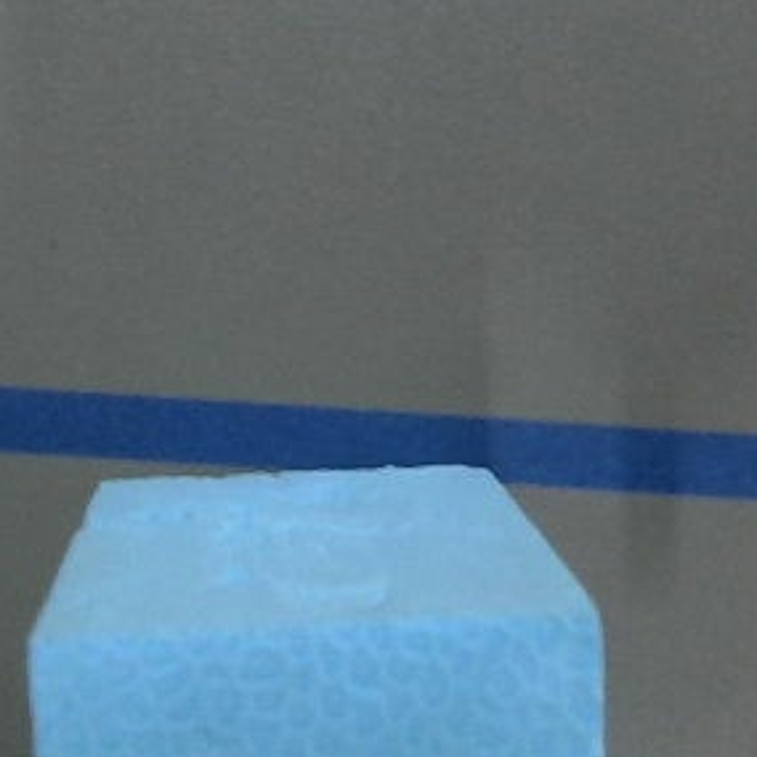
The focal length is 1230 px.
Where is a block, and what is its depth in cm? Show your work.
Position in the image: (280, 657)
Endpoints: (30, 656), (601, 656)
Span in the image = 601 - 30 = 571 px
Real span ≈ 5.6 cm
Depth = focal length × real span / span in the image = 1230 × 5.6 / 571 = 12.1 cm
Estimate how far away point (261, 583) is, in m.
0.130
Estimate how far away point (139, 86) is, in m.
0.184
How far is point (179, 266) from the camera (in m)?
0.186
